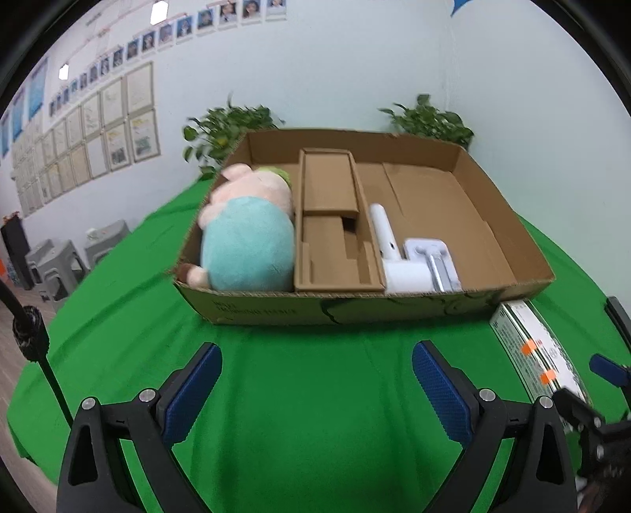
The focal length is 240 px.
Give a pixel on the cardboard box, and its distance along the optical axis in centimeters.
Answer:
[355, 307], 21.2 centimeters

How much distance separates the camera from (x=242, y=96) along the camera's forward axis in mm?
952

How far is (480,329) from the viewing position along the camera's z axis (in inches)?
9.12

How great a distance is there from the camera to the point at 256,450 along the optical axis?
14.6cm

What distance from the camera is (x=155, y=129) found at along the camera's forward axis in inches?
39.09

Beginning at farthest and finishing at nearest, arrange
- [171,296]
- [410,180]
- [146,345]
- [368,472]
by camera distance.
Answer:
[410,180] → [171,296] → [146,345] → [368,472]

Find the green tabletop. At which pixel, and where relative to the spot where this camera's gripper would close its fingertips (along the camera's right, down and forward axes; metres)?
[308,375], offset (-0.006, 0.056, 0.072)

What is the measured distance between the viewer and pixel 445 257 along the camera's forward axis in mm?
281

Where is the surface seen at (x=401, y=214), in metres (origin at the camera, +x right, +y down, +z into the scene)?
(0.133, -0.090, 0.352)

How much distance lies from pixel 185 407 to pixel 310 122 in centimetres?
127.5

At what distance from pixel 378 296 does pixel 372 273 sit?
0.027m

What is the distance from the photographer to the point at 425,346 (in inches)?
3.90

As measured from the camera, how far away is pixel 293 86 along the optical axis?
3.070 ft

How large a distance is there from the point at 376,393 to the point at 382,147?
0.424 metres

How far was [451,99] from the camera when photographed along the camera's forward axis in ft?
2.844

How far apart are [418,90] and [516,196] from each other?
77.0 centimetres

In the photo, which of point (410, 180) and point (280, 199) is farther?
point (410, 180)

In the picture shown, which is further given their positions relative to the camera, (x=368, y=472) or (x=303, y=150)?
(x=303, y=150)

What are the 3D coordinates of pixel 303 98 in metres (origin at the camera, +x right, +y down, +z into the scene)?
(-0.059, -0.864, 0.977)
